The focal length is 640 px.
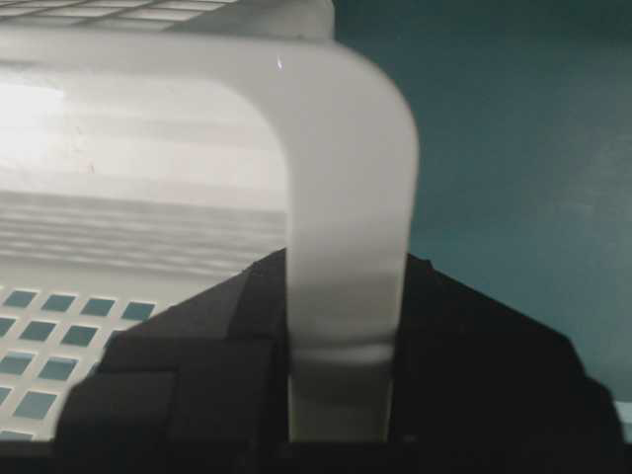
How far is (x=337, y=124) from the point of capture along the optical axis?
93 millimetres

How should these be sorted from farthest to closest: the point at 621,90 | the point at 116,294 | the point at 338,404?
the point at 116,294 > the point at 621,90 > the point at 338,404

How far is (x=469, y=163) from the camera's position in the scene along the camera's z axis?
230mm

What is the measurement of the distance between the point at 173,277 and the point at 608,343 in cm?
17.6

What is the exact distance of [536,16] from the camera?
0.202 meters

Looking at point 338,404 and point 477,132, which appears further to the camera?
point 477,132

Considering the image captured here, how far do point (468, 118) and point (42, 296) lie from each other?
0.168 m

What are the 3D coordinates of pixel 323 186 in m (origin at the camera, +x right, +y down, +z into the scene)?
(0.002, -0.009, 0.097)

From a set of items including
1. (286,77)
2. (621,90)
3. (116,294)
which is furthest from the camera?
(116,294)

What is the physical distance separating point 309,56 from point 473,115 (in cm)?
14.5

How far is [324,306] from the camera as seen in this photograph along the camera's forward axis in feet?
0.347

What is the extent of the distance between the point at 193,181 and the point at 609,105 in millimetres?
144

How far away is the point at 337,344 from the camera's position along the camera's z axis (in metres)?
0.108

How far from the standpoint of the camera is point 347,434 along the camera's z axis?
0.117m

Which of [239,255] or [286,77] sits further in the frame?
[239,255]

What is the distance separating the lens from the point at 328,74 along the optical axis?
0.090m

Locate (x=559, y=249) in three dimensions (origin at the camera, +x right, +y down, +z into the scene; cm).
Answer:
(9.3, 0.1, 24.2)

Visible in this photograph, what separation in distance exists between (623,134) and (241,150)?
0.425 ft

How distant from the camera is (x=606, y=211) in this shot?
232mm

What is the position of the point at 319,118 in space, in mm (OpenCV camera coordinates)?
(1, -18, 93)

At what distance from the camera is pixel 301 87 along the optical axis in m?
0.091

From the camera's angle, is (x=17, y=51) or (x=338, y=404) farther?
(x=338, y=404)
